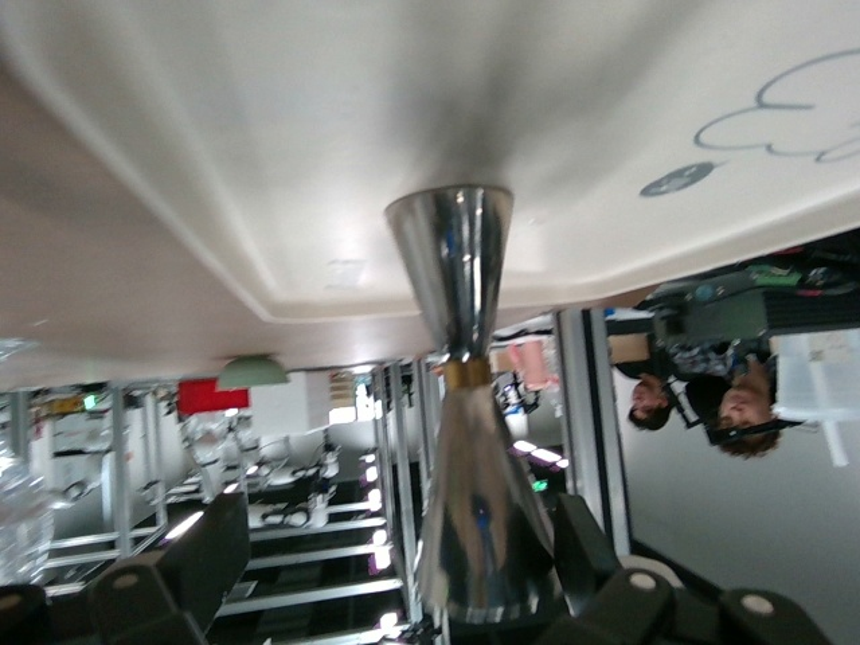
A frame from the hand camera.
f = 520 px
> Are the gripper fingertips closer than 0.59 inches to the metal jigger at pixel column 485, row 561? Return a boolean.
False
